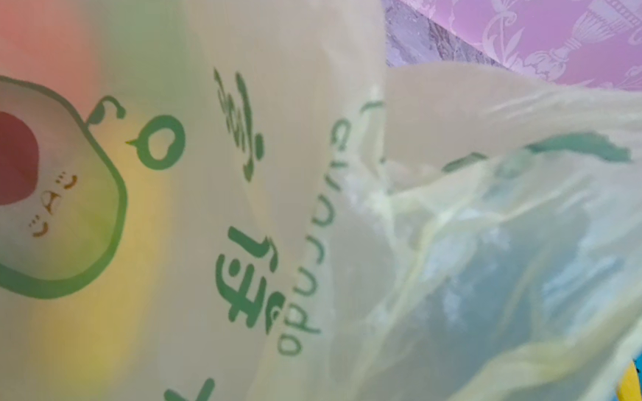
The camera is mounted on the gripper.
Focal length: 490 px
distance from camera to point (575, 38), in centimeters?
64.4 cm

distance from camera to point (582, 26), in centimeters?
63.2 cm

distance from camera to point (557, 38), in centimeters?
64.1 cm

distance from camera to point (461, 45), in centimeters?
57.4 cm

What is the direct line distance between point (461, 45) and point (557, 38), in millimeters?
146 mm

